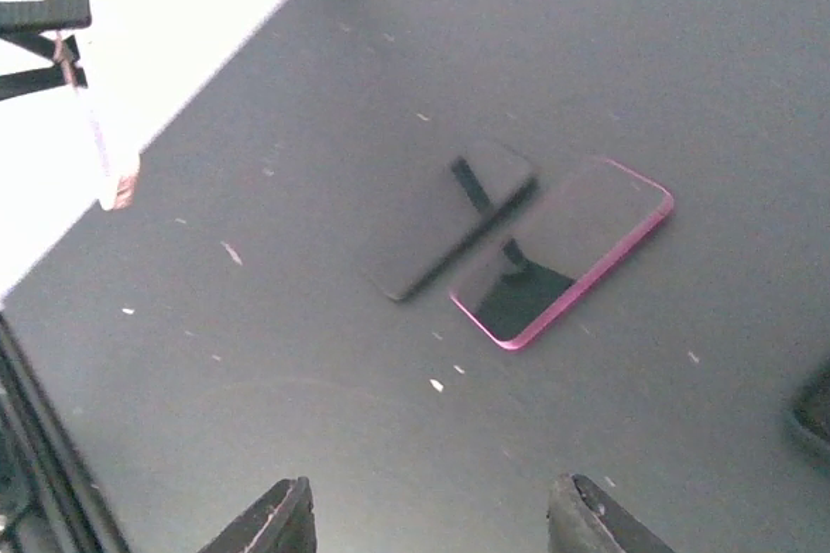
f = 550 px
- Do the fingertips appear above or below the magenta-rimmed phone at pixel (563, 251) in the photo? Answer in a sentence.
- The fingertips appear below the magenta-rimmed phone at pixel (563, 251) in the photo.
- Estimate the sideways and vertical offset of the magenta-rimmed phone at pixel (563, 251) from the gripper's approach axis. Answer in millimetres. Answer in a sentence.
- To center the magenta-rimmed phone at pixel (563, 251) on the tool axis, the gripper moves 90 mm to the right and 52 mm down.
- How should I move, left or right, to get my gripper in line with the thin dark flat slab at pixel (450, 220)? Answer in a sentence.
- Measured against the claw, the thin dark flat slab at pixel (450, 220) lies right.
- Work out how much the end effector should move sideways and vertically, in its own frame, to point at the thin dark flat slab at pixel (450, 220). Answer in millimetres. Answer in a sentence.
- Aligning the claw with the thin dark flat slab at pixel (450, 220) in the gripper frame takes 17 mm to the right and 51 mm down.
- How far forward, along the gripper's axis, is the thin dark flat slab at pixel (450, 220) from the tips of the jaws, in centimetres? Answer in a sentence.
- Counting only the direction the gripper points, the thin dark flat slab at pixel (450, 220) is ahead of the jaw tips by 34.5 cm.
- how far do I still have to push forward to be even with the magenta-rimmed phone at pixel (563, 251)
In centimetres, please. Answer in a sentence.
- Counting only the direction the gripper points, the magenta-rimmed phone at pixel (563, 251) is ahead of the jaw tips by 27.8 cm.
